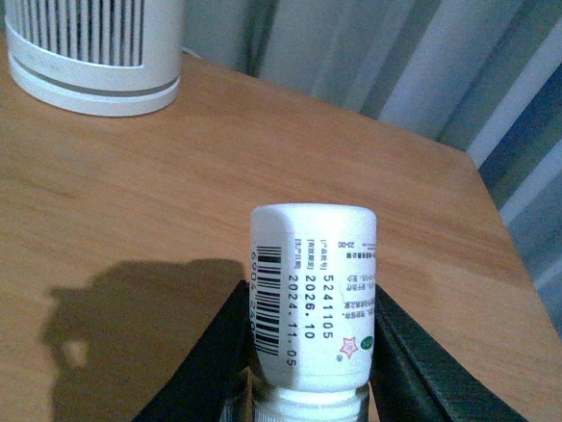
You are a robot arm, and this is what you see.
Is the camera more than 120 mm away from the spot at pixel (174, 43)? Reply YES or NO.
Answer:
YES
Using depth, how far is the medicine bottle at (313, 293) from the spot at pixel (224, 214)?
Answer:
about 164 mm
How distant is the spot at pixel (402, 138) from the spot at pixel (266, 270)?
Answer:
about 361 mm
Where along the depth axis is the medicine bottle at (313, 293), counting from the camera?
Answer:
about 76 mm
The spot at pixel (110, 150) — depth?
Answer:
about 247 mm
